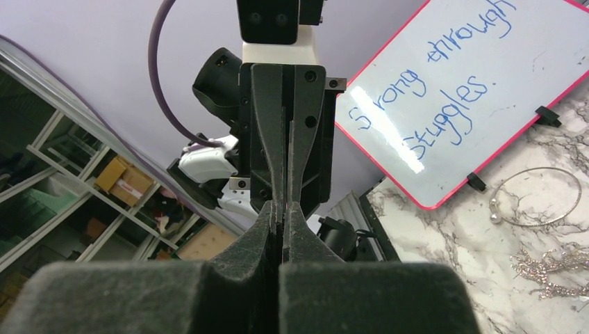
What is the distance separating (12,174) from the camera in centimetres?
224.7

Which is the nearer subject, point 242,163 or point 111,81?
point 242,163

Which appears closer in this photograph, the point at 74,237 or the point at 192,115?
the point at 192,115

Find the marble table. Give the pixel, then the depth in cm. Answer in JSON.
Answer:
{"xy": [444, 237], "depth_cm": 51.3}

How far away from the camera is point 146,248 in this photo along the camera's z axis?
254.1 cm

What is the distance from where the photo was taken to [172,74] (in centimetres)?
69.1

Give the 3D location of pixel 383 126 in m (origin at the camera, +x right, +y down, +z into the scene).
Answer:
(0.172, -0.083, 0.591)

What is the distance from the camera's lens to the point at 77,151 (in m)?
2.48

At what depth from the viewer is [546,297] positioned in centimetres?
34.9

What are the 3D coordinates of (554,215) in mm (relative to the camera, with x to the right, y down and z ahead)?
(349, 63, 401)

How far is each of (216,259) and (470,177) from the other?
1.784 feet

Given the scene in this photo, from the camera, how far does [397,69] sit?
1.950 ft

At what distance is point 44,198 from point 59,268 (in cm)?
277.1

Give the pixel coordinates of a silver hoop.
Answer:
(548,171)

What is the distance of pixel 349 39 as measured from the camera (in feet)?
2.28

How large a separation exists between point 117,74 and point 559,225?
2.823 ft

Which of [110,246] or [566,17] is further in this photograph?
[110,246]

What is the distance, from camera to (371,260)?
60.0 centimetres

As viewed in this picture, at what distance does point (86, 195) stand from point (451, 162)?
2.59 m
